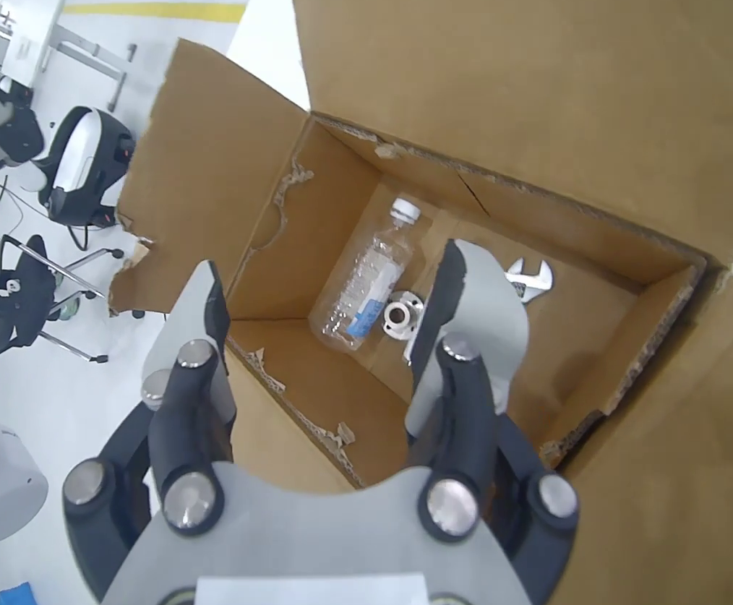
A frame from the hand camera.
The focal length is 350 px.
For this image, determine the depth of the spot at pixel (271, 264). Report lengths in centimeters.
About 35.8 centimeters
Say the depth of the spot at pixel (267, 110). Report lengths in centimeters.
About 27.0 centimeters
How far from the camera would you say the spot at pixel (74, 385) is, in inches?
About 82.7 inches
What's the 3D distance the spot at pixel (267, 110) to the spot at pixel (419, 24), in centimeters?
About 14.5 centimeters
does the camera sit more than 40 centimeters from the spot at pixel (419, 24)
No
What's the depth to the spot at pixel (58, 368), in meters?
About 2.228 meters
